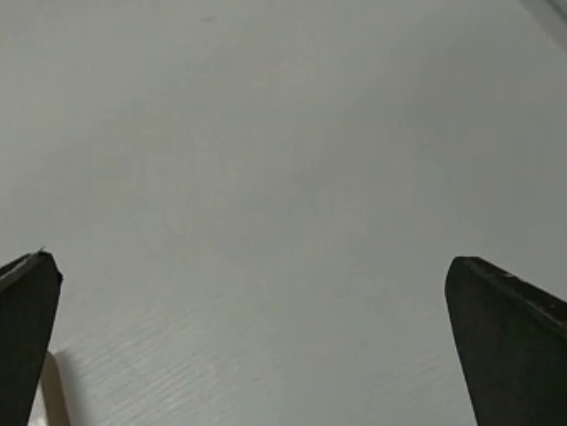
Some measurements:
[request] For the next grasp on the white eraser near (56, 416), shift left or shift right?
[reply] left
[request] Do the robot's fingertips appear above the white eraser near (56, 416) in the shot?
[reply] yes
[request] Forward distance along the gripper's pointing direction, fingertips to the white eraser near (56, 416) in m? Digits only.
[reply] 0.054
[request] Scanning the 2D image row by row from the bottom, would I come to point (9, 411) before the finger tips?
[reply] yes
